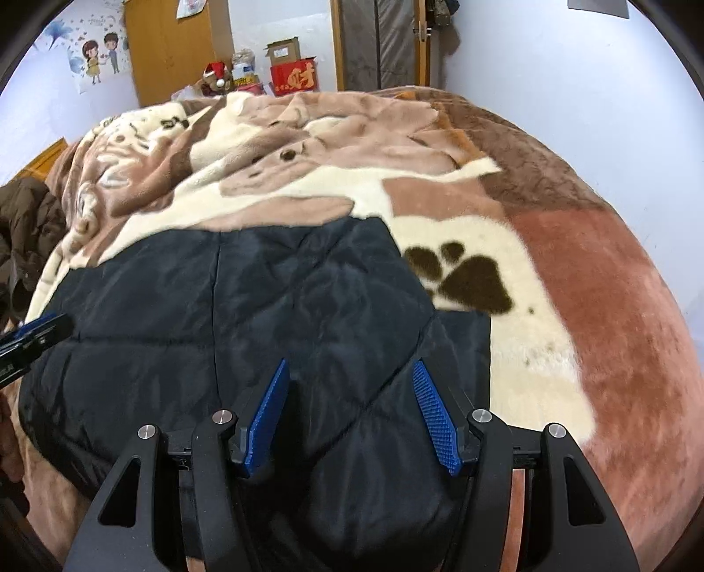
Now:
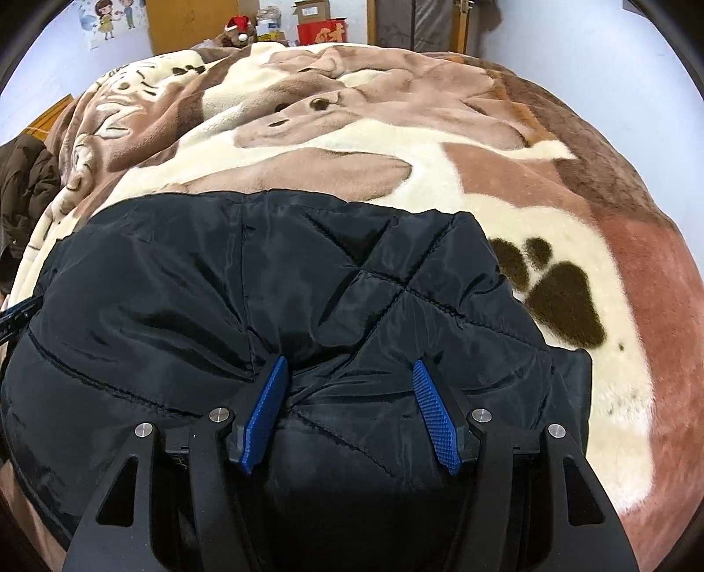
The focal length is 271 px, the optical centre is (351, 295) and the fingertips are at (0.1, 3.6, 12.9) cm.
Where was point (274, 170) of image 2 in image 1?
[253, 215]
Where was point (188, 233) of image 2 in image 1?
[180, 263]
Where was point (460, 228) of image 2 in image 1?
[364, 231]
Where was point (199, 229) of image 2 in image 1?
[188, 259]
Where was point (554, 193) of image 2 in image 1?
[472, 204]
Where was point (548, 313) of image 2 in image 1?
[459, 295]
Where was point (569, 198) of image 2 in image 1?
[484, 205]
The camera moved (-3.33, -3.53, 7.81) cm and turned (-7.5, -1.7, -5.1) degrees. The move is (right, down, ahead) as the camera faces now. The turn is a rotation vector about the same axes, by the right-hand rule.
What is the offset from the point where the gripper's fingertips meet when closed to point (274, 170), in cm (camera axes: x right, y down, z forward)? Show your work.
Same point in image 1: (253, 215)
Lens distortion: too large to triangulate
Depth ≈ 25.2 cm
Right of the camera ≈ -8.0 cm
Down from the camera ≈ -13.0 cm
Offset = (right, down, depth) - fingertips = (-8.0, -13.0, 25.2) - (0.1, 3.6, 12.9) = (-8.1, -16.6, 12.3) cm
Between the fingers? no
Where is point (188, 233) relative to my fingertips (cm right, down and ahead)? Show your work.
Same point in image 1: (180, 263)
Lens distortion: large, but it has little effect on this depth
Without the rotation = (180, 263) rotated by (7.5, 1.7, 5.1) degrees = (192, 212)
Parallax in y = 212 - 233 = -21 px
Pixels from centre = 212 - 295 = -83 px
Depth = (focal length · move down - pixels from centre · move ahead) / parallax = (271 · (-3.53) - (-83) · 7.81) / (-21) = (-956.63 - (-648.23)) / (-21) = -308.4 / (-21) = 14.7 cm
Right of the camera ≈ -10.3 cm
Down from the camera ≈ -3.9 cm
Offset = (right, down, depth) - fingertips = (-10.3, -3.9, 14.7) - (0.1, 3.6, 12.9) = (-10.4, -7.5, 1.8) cm
Between the fingers? no
